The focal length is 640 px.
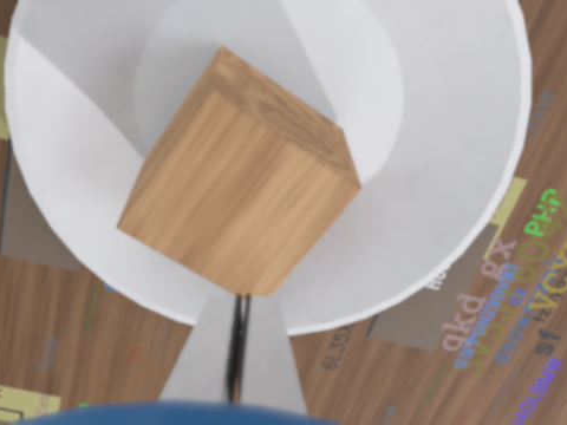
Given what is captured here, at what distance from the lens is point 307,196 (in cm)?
17.7

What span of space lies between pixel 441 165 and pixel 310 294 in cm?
6.7

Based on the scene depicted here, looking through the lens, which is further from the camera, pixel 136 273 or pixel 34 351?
pixel 34 351

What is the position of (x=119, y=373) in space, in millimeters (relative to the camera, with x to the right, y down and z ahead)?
(-71, 70, 275)

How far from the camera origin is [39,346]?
0.27 m

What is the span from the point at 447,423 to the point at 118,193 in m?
0.18

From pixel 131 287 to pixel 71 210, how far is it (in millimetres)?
35

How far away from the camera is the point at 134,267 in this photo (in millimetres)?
227

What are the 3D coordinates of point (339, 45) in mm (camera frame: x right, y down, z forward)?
(18, -55, 209)

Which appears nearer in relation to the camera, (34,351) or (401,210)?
(401,210)

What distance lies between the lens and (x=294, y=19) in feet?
0.67

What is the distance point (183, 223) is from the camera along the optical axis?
0.18m

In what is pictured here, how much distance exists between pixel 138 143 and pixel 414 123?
3.76 inches

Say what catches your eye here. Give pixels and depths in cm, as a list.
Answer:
- plate [344,59]: 21.1 cm
- cube [241,181]: 17.4 cm

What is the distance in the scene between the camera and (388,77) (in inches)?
8.45

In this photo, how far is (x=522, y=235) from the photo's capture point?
0.818 ft

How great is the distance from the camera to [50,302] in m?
0.26
